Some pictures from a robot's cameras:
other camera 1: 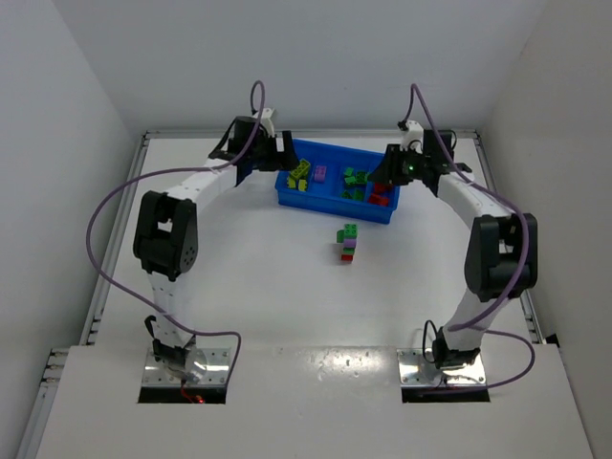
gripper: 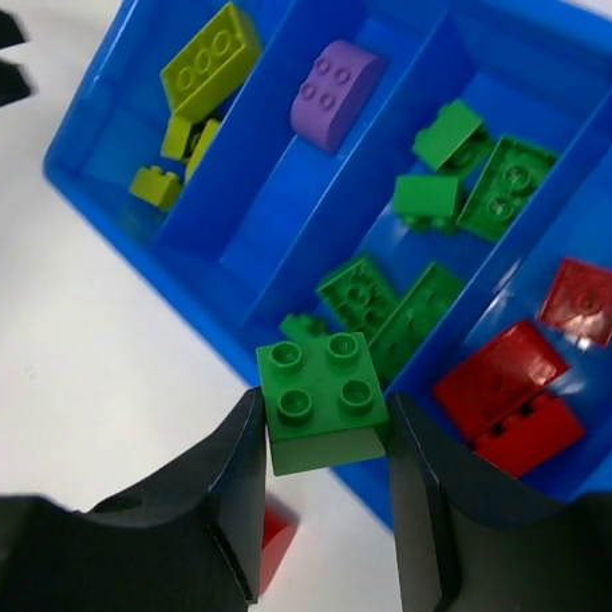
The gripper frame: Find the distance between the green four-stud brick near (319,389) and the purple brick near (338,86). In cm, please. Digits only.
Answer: 22.0
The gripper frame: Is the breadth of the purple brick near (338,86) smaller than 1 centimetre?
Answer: no
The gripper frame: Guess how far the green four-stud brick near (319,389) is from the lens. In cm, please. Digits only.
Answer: 13.8
